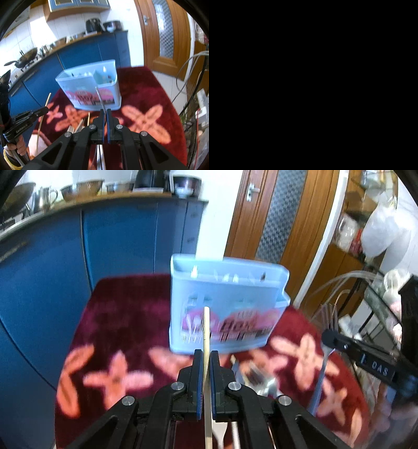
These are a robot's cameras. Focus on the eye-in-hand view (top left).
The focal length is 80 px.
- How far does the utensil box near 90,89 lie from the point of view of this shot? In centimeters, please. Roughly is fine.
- 21 centimeters
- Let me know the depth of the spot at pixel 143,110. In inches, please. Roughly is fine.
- 9 inches
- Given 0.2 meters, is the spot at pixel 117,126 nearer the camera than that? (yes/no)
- yes
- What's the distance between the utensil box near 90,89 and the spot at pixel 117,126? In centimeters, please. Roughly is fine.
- 15 centimeters
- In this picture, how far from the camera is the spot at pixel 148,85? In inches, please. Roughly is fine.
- 12 inches
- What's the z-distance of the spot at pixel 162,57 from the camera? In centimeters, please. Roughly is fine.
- 104 centimeters
